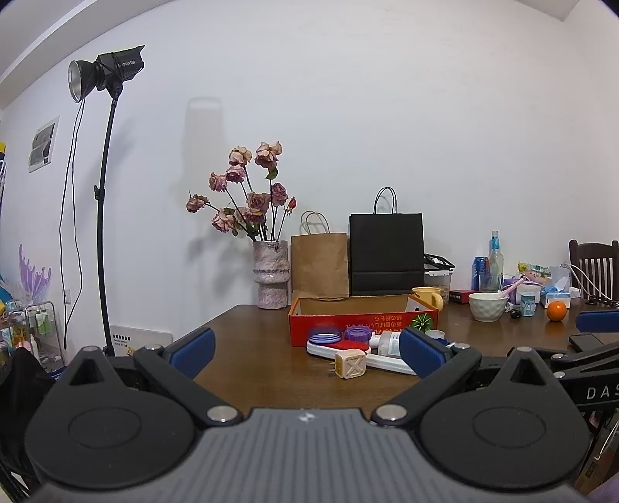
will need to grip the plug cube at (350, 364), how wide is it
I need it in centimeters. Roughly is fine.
5 centimeters.

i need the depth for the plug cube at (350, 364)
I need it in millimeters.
439 millimeters.

